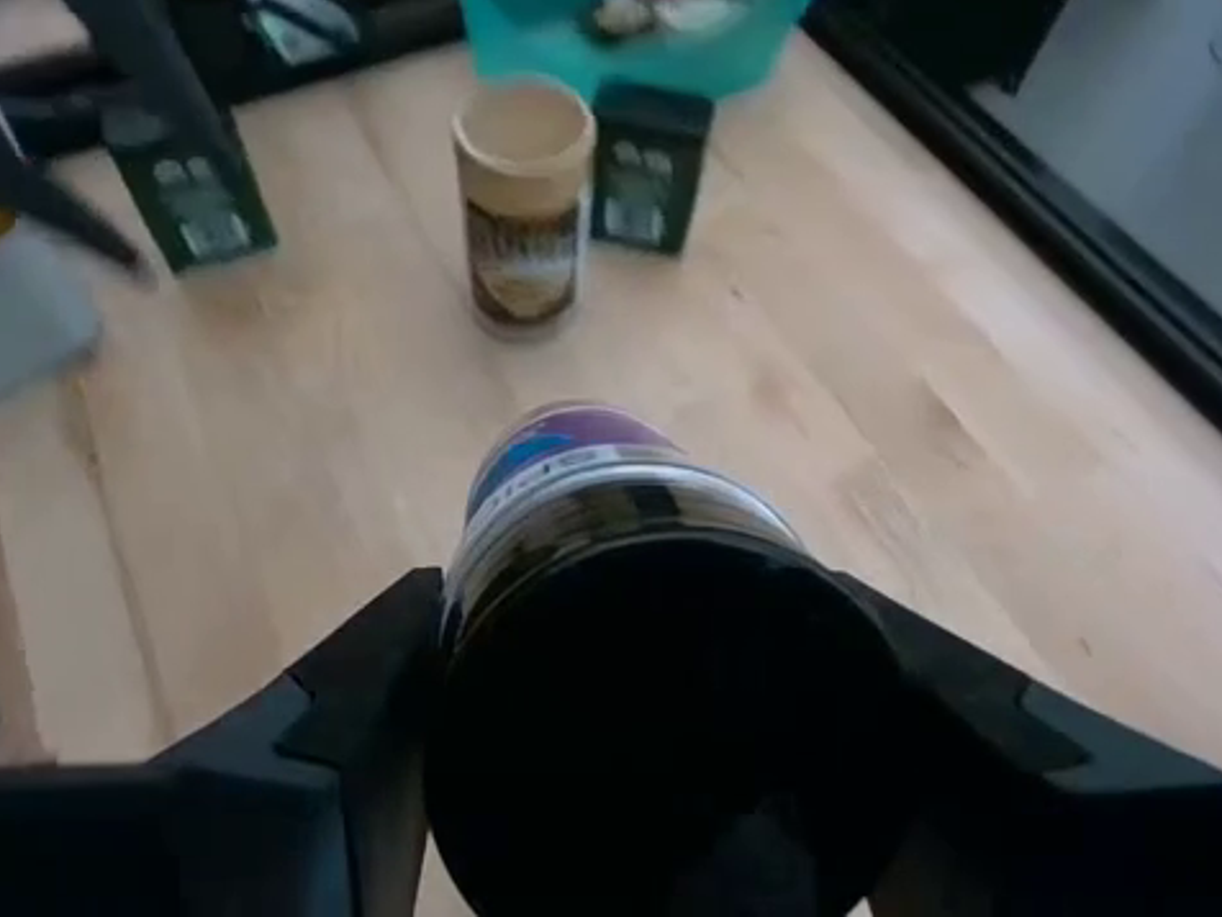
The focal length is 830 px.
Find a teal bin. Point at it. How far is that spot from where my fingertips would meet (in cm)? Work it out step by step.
Where the fingertips would meet: at (637, 600), depth ≈ 10.9 cm
Teal bin: at (661, 57), depth ≈ 45.6 cm
Ahead = object depth − fingertip depth = 45.6 − 10.9 = 34.7 cm
Right of the fingertips ≈ 4.7 cm
Down from the fingertips ≈ -24.0 cm
Straight-line distance = √(ahead² + right² + down²) = √(34.7² + 4.7² + (-24.0)²) = 42.5 cm
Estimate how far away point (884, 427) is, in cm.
39.7
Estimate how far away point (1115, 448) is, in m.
0.393
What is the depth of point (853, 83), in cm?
52.4
